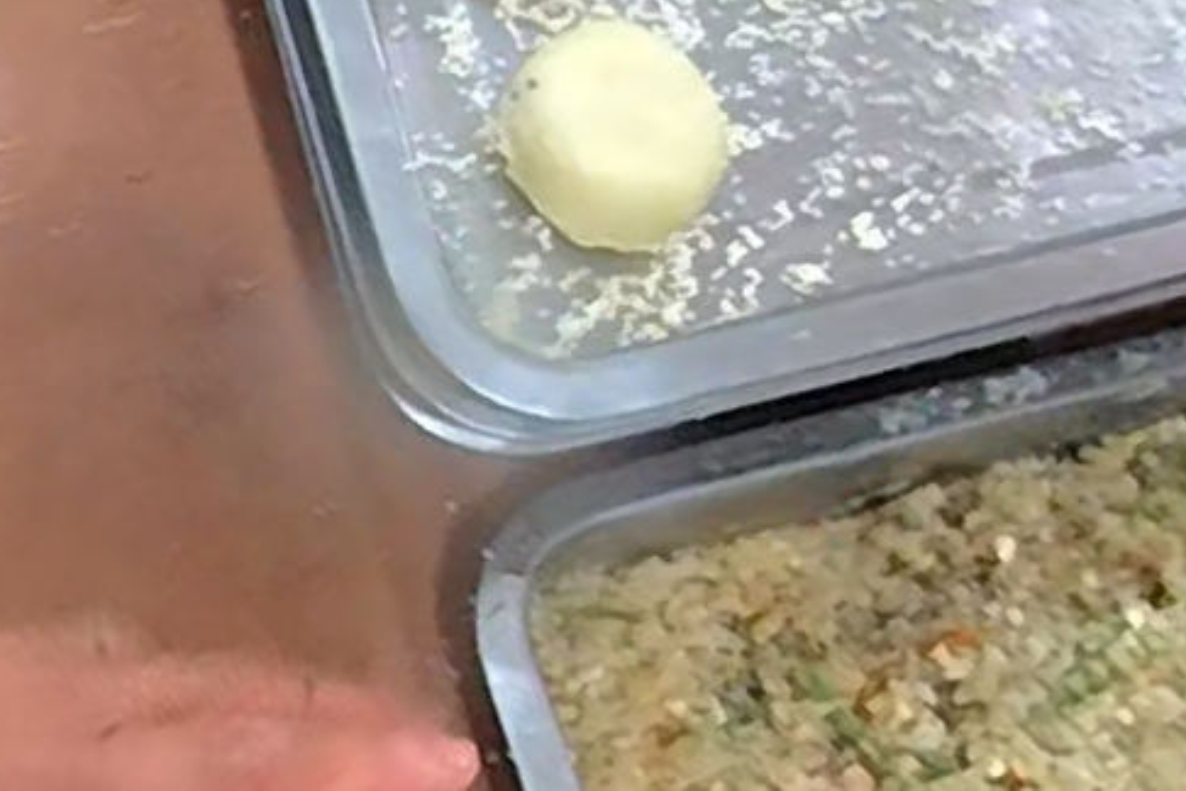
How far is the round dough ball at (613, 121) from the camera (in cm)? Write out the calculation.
Edges: (613, 19), (613, 251)
Actual span ≈ 5.4 cm
Span in pixels = 251 - 19 = 232 px
Focal length ≈ 1500 px
Depth = focal length * actual span / span in pixels = 1500 * 5.4 / 232 = 34.9 cm
